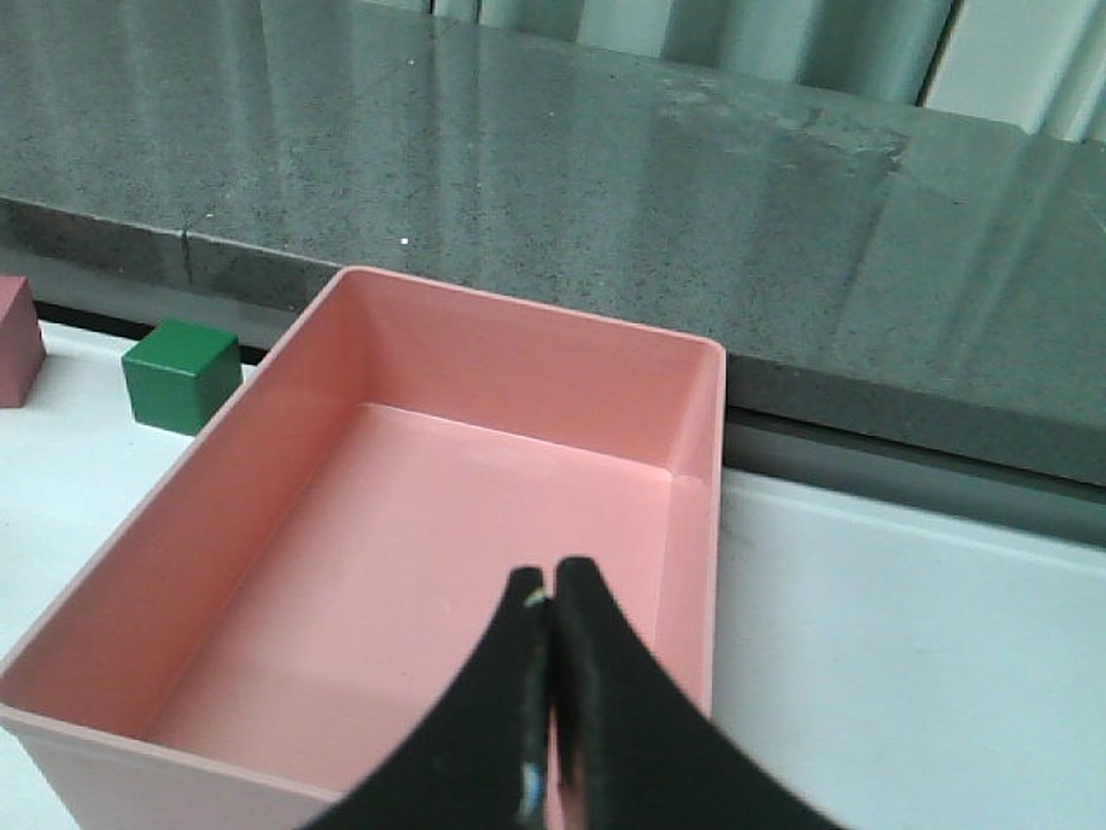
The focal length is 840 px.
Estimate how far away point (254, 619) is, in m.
0.416
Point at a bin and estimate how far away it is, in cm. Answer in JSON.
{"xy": [707, 414], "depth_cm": 48.4}
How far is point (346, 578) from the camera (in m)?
0.443
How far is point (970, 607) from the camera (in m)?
0.487
